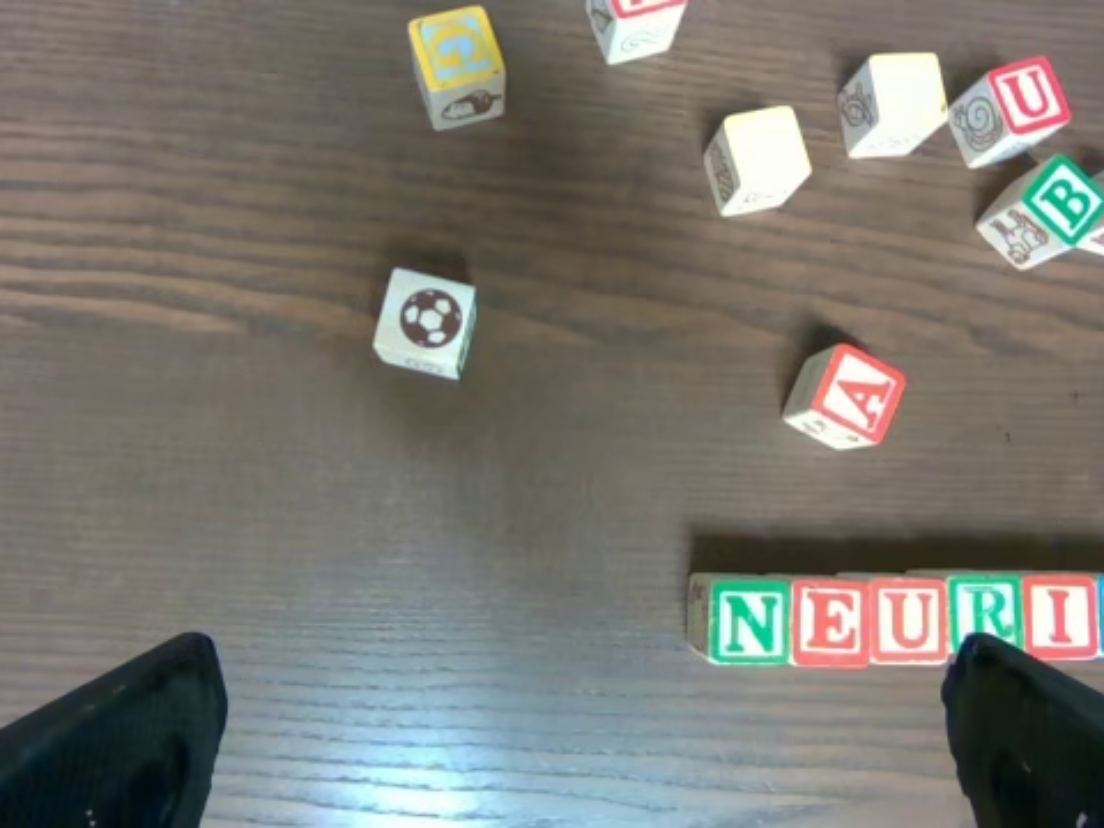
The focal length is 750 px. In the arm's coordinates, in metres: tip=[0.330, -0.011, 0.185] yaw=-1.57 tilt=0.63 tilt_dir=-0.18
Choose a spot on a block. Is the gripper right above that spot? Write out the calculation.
Block: pixel (451, 37)
Where the gripper would land: (507, 585)
Offset right in the image ~ -0.027 m
Offset up in the image ~ 0.202 m
Image right, in the arm's axes = (cos(yaw), sin(yaw)) = (cos(-1.57), sin(-1.57)) = (0.001, -1.000)
Image up, in the arm's axes = (-sin(yaw), cos(yaw)) = (1.000, 0.001)
Move = offset right * image right + offset up * image up = -0.027 * (0.001, -1.000) + 0.202 * (1.000, 0.001) = (0.202, 0.027) m
Target = tip + move = (0.330, -0.011) + (0.202, 0.027) = (0.532, 0.016) m
Length of the move = sqrt(0.202**2 + 0.027**2) = 0.204 m
Lined up (within 0.02 m)? 0.204 >= 0.02, so no
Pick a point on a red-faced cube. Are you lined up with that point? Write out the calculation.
Red-faced cube: pixel (852, 387)
Where the gripper would land: (507, 585)
Offset right in the image ~ 0.126 m
Offset up in the image ~ 0.074 m
Image right, in the arm's axes = (cos(yaw), sin(yaw)) = (cos(-1.57), sin(-1.57)) = (0.001, -1.000)
Image up, in the arm's axes = (-sin(yaw), cos(yaw)) = (1.000, 0.001)
Move = offset right * image right + offset up * image up = 0.126 * (0.001, -1.000) + 0.074 * (1.000, 0.001) = (0.074, -0.126) m
Target = tip + move = (0.330, -0.011) + (0.074, -0.126) = (0.404, -0.137) m
Length of the move = sqrt(0.074**2 + (-0.126)**2) = 0.146 m
Lined up (within 0.02 m)? 0.146 >= 0.02, so no
